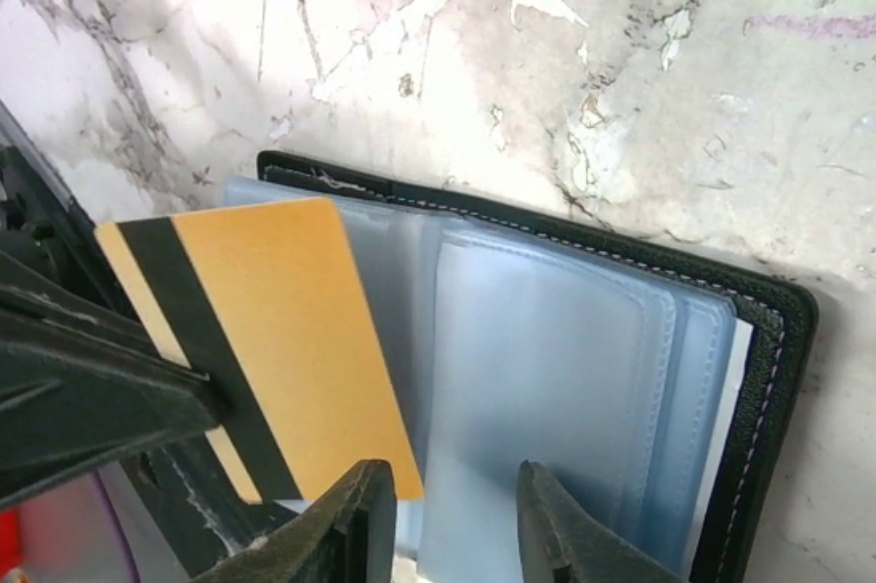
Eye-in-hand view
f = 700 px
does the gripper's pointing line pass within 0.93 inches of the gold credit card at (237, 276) no
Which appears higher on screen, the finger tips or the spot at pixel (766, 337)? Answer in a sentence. In the photo, the spot at pixel (766, 337) appears higher than the finger tips.
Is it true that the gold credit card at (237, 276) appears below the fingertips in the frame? No.
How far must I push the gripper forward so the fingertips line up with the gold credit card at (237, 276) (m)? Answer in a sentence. In the pointing direction, the distance still to close between the jaws and the gold credit card at (237, 276) is 0.030 metres.
